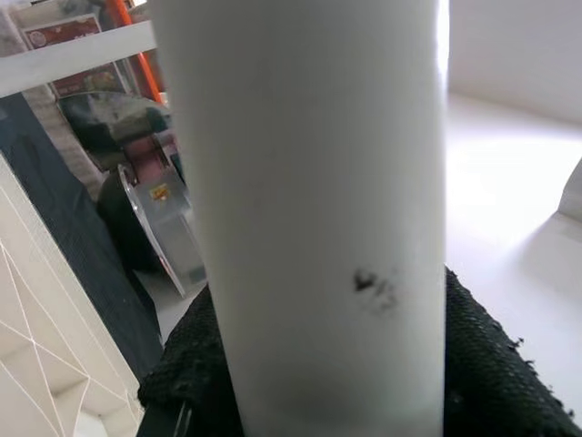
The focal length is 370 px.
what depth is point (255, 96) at Relative to the camera, point (255, 96) sits at a depth of 4.5 centimetres.
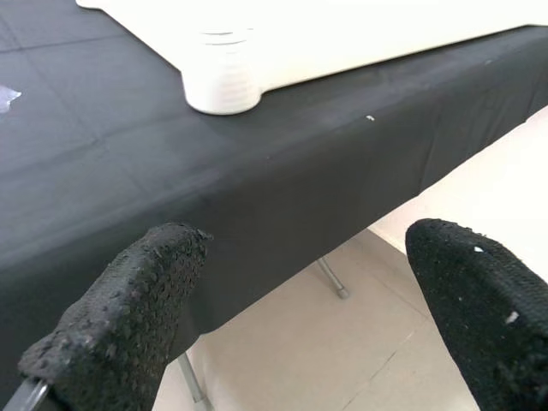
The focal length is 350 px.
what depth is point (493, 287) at Relative to the camera, point (493, 287) sits at a depth of 6.5 centimetres.
